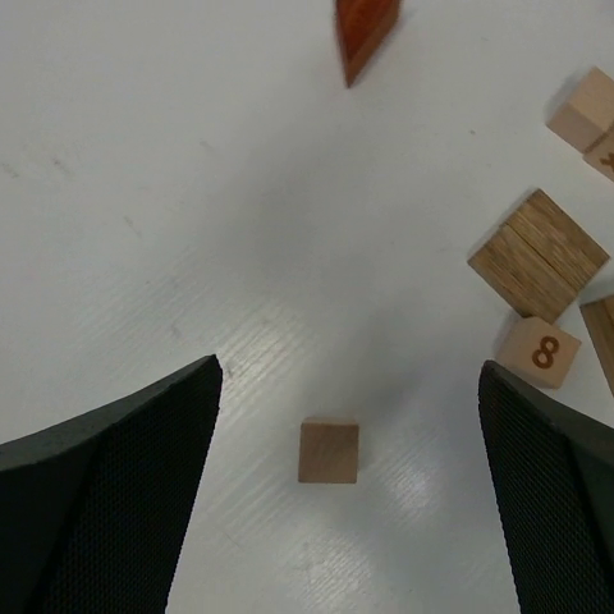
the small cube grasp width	3.0cm
